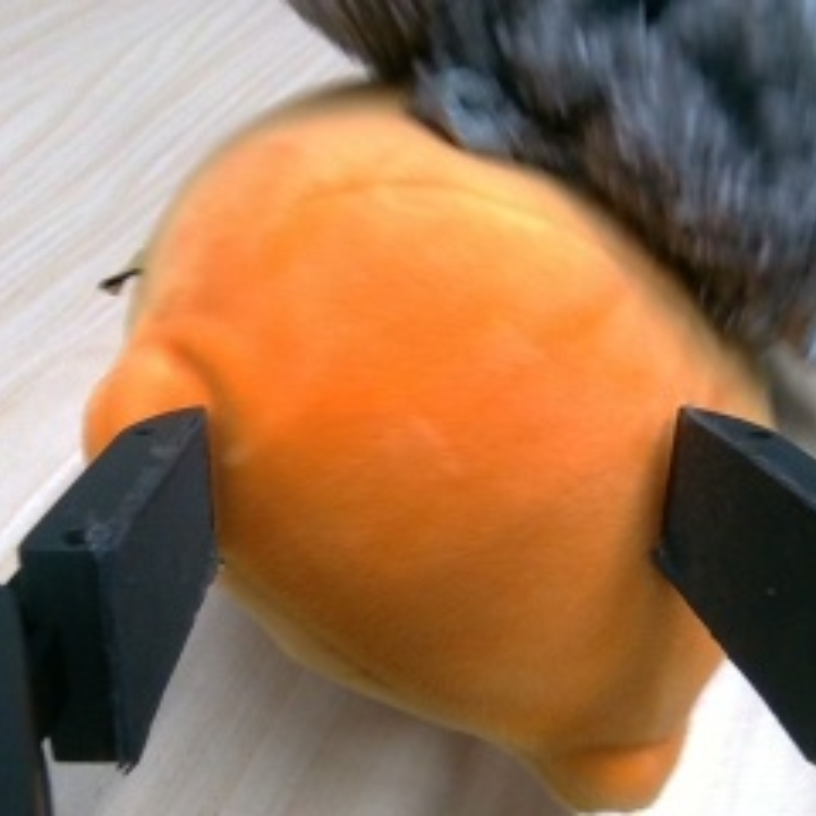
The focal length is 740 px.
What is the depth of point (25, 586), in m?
0.065
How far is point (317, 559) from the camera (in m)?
0.088
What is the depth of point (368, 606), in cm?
8.8
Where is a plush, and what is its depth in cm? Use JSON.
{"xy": [440, 348], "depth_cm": 8.5}
